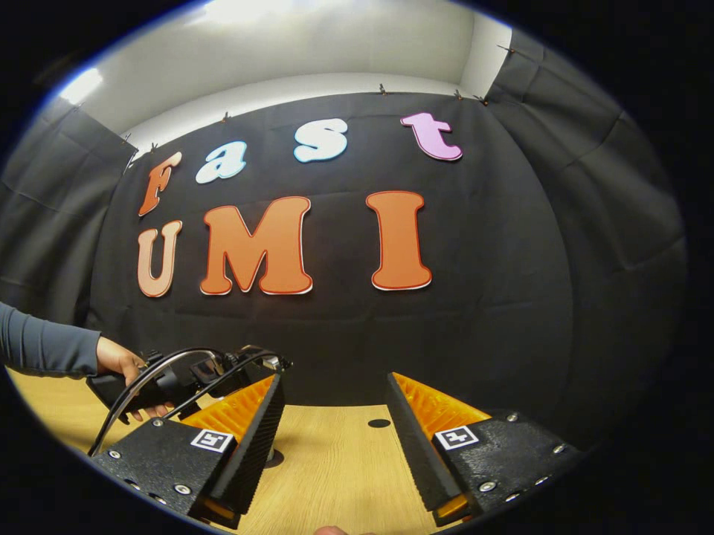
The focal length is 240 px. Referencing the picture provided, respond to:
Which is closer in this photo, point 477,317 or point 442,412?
point 442,412

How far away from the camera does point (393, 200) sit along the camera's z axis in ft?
1.92

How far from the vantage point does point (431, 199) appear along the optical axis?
58.1cm

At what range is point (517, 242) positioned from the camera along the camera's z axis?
54.0 centimetres

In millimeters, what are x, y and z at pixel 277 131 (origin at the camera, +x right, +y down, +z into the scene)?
(-267, -561, 691)

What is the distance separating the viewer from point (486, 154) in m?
0.60

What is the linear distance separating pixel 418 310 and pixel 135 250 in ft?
3.54

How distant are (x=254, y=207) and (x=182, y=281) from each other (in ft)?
1.19

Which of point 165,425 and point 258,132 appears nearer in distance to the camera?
point 165,425

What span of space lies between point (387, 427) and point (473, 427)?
427 mm

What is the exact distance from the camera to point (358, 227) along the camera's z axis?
1.901ft

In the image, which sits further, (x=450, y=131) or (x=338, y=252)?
(x=450, y=131)

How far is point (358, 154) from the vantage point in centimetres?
63.0

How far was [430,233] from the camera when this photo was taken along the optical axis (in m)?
0.56

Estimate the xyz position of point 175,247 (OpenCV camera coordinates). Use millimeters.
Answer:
(-610, -83, 633)

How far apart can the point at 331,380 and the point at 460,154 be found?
2.657 feet

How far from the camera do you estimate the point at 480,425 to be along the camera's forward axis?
6.5 centimetres
